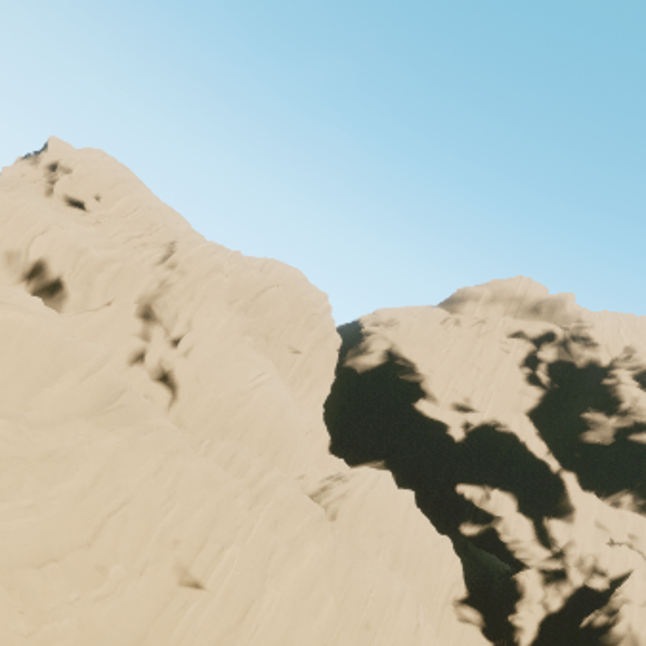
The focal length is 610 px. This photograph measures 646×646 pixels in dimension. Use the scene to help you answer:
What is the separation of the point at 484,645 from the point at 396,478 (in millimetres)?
15570

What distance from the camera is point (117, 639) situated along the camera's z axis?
21.6 m

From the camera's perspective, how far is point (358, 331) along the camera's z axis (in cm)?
6227

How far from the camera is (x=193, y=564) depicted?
25.2 meters

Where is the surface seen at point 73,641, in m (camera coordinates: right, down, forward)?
(-7.47, 9.90, 20.19)

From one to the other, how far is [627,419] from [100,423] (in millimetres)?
41627

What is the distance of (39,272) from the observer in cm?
3995

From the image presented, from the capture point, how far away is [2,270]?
39.2m

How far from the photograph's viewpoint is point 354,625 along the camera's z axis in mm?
30677

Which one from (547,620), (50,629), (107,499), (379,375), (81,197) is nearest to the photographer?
(50,629)

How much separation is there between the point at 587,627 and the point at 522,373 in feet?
80.1

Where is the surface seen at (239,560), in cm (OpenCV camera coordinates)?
(-321, 987, 2577)

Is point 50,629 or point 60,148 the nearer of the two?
point 50,629

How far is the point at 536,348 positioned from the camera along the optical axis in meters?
59.8

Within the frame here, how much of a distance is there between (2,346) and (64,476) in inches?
195

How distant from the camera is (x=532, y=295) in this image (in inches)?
2611

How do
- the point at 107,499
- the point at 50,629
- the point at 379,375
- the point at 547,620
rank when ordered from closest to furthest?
the point at 50,629 → the point at 107,499 → the point at 547,620 → the point at 379,375

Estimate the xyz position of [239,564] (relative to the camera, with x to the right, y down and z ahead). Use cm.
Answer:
(-319, 997, 2562)

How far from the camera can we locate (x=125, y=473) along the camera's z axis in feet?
79.6

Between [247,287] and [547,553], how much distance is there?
31531 millimetres

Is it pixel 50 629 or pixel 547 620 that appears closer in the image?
pixel 50 629

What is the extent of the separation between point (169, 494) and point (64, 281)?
1988cm

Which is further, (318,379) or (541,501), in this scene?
(318,379)
